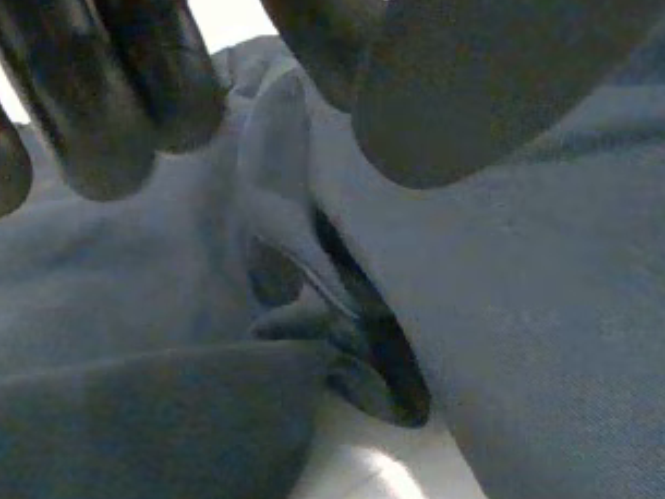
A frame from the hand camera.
What's the distance from my viewpoint to the cloth seen at (16,484)? Use meters. Roughly is fine. Digits only. 0.17
How much depth separates the spot at pixel (426,297) from the spot at pixel (153,312)? Use meters. Roughly is fine. Digits only. 0.04
Tell which is farther away: the spot at pixel (546,463) or the spot at pixel (297,391). spot at pixel (297,391)
I'm wondering how far the cloth seen at (16,484) is from the spot at pixel (426,297). Use meters. Roughly is fine. Digits only. 0.10
Which one is closer up, the spot at pixel (92,253) or the spot at pixel (539,386)? spot at pixel (539,386)
What's the depth to the spot at pixel (644,426)? Use meters. Roughly is fine. Digits only. 0.18
